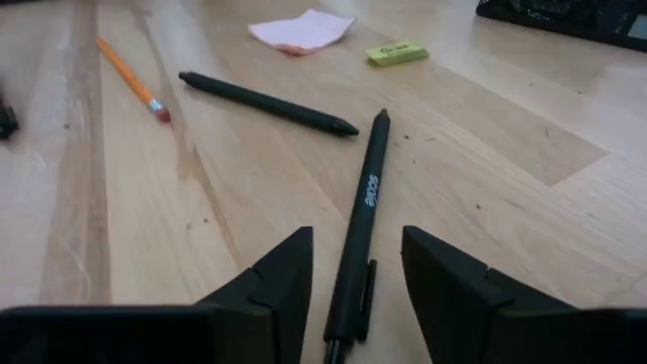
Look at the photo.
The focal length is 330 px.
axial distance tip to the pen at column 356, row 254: 1 cm
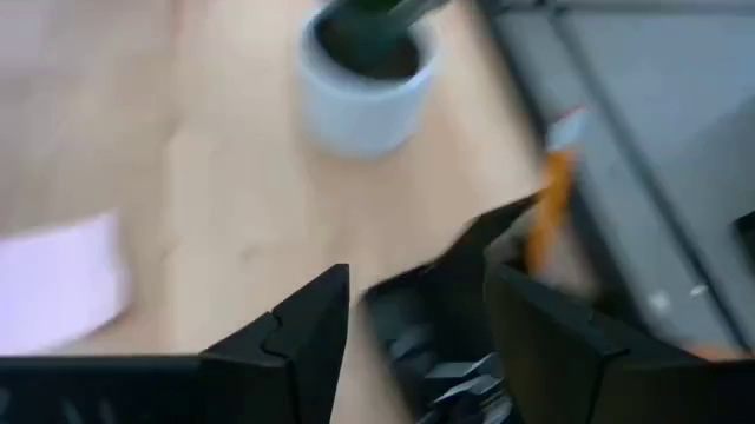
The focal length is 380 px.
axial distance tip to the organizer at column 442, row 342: 9 cm
